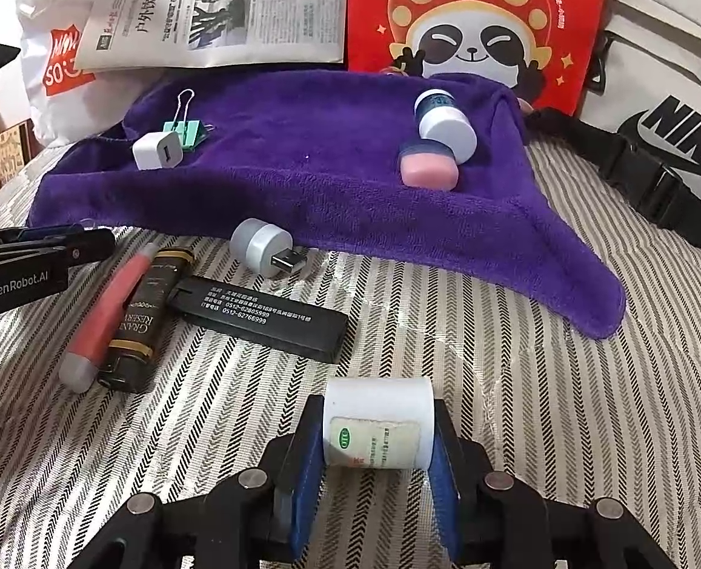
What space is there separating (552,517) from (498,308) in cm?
10.7

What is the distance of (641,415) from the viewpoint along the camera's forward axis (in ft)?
0.372

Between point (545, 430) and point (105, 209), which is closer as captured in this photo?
point (545, 430)

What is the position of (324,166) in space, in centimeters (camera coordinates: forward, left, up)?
(23.7, 1.8, 7.8)

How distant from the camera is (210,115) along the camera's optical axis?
32.3 cm

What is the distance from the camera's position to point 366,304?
15.9cm

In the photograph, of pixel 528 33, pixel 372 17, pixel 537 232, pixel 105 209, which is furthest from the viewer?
pixel 372 17

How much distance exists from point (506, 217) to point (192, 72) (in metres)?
0.356

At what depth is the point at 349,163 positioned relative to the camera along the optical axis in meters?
0.239

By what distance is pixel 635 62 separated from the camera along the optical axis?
0.693ft

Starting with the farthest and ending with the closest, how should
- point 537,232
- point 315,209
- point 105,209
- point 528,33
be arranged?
1. point 528,33
2. point 105,209
3. point 315,209
4. point 537,232

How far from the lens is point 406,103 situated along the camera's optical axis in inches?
11.82

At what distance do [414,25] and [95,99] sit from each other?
352mm

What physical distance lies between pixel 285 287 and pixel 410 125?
0.634 feet

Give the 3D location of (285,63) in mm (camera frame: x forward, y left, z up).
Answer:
(315, 66, 217)

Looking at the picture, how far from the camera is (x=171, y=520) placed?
0.060 metres

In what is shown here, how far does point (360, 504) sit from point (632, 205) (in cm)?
29.0

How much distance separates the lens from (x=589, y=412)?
118 mm

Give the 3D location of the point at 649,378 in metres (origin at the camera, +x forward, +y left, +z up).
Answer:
(0.125, -0.136, -0.040)

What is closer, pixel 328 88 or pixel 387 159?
pixel 387 159

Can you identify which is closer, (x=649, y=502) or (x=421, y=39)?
(x=649, y=502)

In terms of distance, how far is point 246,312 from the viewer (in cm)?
14.5

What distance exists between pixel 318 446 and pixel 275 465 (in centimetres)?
1.5
